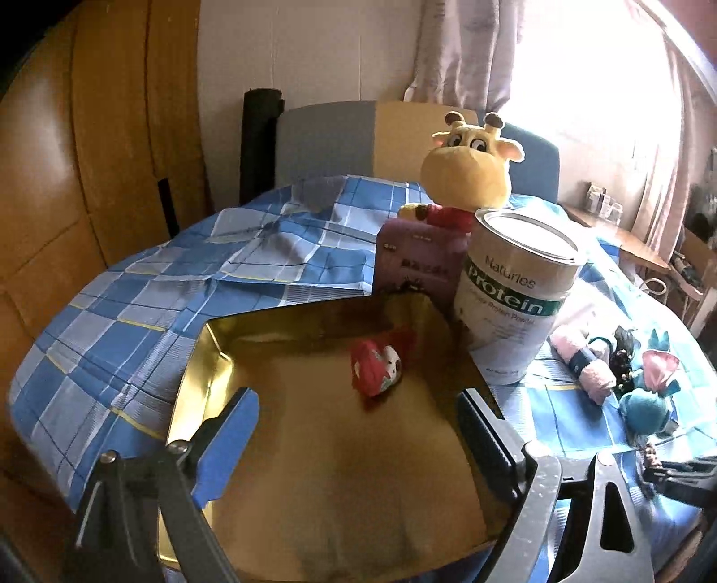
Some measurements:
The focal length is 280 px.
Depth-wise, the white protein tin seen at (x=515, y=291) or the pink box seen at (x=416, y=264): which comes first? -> white protein tin
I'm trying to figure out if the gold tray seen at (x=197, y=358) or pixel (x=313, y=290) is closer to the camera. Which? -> gold tray seen at (x=197, y=358)
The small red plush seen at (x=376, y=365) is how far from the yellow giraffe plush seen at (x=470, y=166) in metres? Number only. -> 0.229
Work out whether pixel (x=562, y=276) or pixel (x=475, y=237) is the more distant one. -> pixel (x=475, y=237)
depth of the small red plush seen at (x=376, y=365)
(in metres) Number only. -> 0.257
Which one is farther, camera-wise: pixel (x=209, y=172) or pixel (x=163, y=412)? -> pixel (x=209, y=172)
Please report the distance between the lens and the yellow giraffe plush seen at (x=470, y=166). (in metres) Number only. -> 0.243
